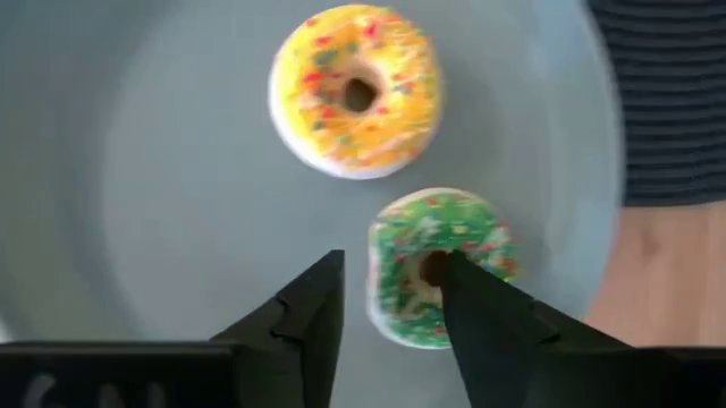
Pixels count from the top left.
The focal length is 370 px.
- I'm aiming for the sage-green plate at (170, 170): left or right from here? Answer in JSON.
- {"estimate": "left"}
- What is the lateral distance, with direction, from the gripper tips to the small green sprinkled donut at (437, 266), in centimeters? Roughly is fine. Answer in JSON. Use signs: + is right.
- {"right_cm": 1}
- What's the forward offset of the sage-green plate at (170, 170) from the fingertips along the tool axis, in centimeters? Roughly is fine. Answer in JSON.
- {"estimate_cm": 3}
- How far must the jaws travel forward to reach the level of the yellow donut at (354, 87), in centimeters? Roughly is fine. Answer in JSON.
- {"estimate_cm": 2}
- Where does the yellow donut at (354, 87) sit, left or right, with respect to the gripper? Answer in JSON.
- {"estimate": "left"}
